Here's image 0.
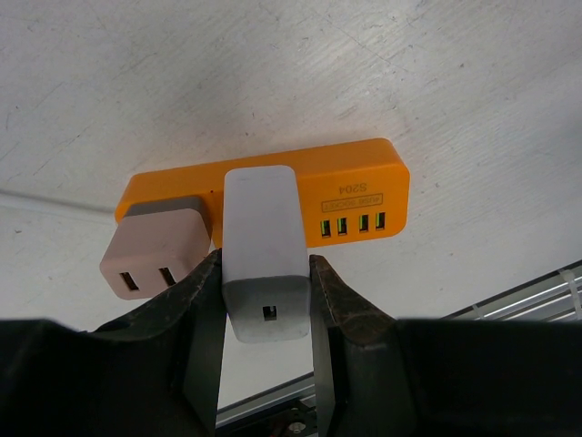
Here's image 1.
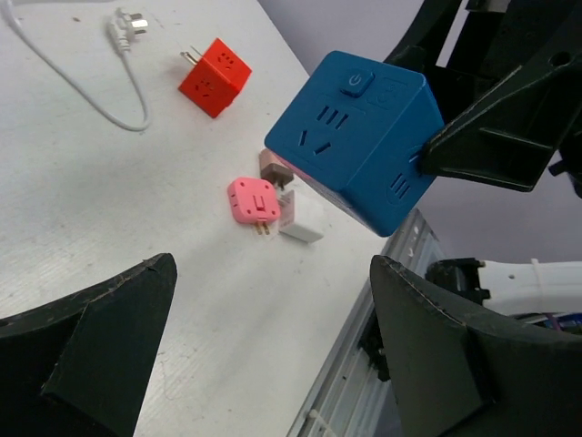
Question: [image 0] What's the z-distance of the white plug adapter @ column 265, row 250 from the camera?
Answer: Approximately 12.6 cm.

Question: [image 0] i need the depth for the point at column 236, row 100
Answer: It's 18.7 cm away.

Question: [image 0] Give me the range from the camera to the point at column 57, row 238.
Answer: Around 23.5 cm.

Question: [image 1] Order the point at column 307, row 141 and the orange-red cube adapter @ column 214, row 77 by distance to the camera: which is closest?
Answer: the point at column 307, row 141

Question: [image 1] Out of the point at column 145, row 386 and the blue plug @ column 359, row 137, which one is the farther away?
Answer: The blue plug @ column 359, row 137 is deeper.

